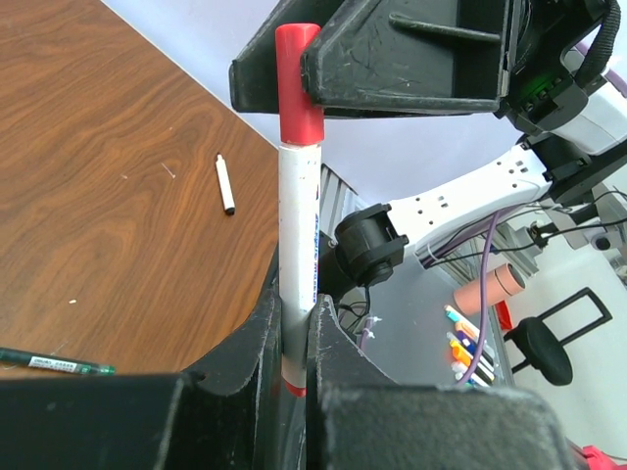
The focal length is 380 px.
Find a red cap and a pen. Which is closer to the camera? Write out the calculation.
Red cap: pixel (300, 84), depth ≈ 9.6 cm
Pen: pixel (300, 245), depth ≈ 11.7 cm
Comparison: 9.6 < 11.7
Closer to the camera: red cap
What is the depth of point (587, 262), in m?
2.353
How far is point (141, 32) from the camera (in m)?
0.665
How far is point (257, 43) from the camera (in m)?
0.107
